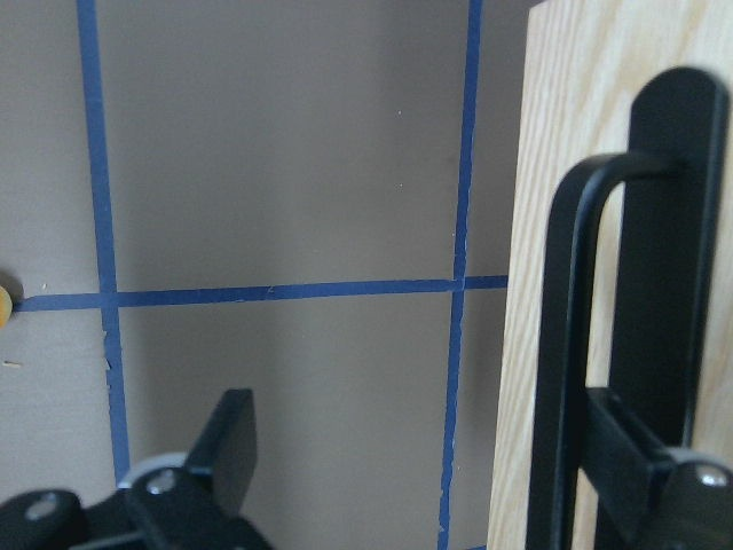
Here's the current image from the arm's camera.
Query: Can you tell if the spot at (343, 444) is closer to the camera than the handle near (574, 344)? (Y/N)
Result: N
